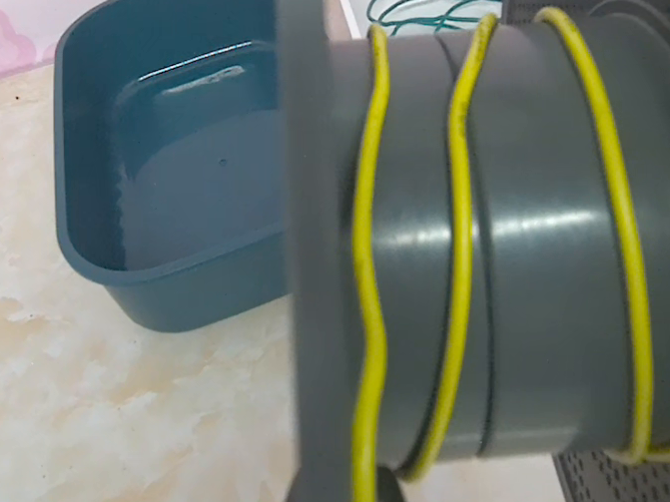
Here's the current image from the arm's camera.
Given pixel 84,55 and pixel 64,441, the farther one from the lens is pixel 84,55.
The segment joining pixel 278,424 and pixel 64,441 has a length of one hundred five millimetres.
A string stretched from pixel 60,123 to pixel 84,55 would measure eighty-six millimetres.
